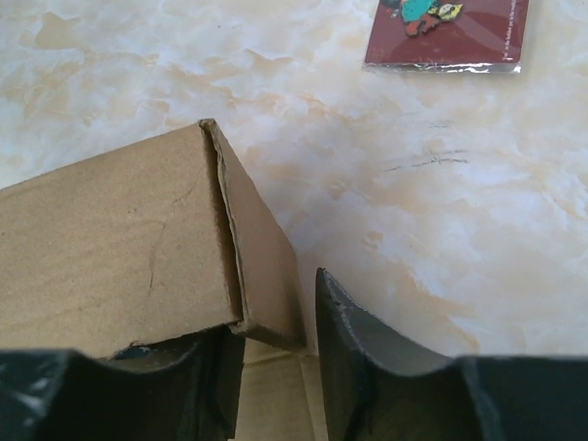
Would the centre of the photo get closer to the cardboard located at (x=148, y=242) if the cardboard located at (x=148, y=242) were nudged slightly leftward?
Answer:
no
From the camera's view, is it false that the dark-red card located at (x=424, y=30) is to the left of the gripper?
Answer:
yes
